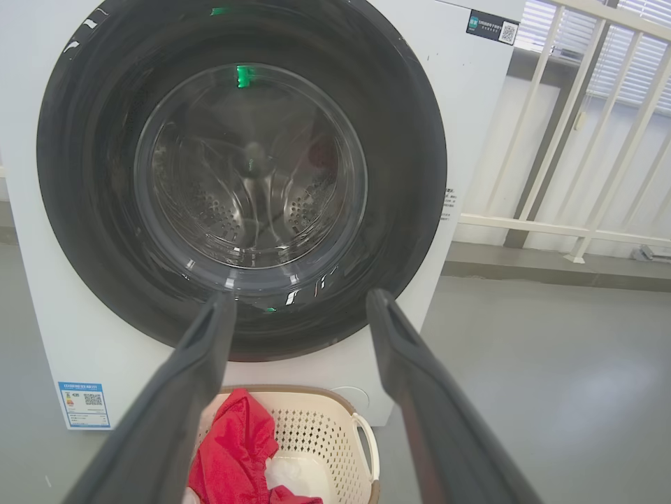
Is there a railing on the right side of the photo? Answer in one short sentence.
Yes, there is a white railing on the right.
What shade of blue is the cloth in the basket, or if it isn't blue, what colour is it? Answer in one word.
Red
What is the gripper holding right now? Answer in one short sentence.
The gripper is not holding anything.
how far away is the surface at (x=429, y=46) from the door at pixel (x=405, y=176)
149 millimetres.
